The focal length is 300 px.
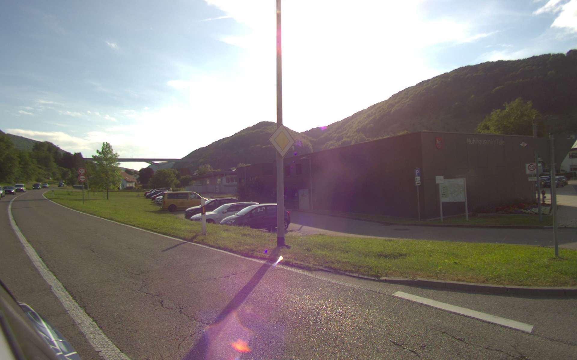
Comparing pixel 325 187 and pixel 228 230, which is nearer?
pixel 228 230

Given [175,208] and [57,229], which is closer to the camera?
[57,229]

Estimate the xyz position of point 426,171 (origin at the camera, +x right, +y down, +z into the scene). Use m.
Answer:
(9.24, -0.46, 19.45)

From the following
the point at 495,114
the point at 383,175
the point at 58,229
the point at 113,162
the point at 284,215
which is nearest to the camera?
the point at 58,229

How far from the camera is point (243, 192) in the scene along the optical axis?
4398 cm

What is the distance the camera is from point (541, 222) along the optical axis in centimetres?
1346

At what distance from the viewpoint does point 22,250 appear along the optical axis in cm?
675

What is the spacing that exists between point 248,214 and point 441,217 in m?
13.1

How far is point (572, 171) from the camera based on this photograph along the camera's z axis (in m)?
68.4

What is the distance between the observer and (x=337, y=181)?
27.1 m

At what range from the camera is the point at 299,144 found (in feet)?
23.4

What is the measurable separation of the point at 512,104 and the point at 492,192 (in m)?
38.1

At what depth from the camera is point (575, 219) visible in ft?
48.0

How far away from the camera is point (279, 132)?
7.32m

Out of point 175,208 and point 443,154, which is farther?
point 175,208

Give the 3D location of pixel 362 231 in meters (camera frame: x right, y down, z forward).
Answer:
(4.07, 2.65, 15.56)

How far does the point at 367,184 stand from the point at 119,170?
35.5m

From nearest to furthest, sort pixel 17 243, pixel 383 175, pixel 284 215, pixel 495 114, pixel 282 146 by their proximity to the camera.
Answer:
1. pixel 282 146
2. pixel 17 243
3. pixel 284 215
4. pixel 383 175
5. pixel 495 114

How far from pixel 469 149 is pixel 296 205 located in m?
18.0

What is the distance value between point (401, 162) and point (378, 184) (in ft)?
8.67

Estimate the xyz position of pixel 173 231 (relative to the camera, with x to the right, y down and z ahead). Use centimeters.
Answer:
(-351, 161, 948)

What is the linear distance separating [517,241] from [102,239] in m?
12.7

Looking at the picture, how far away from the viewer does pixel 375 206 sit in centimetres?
2325
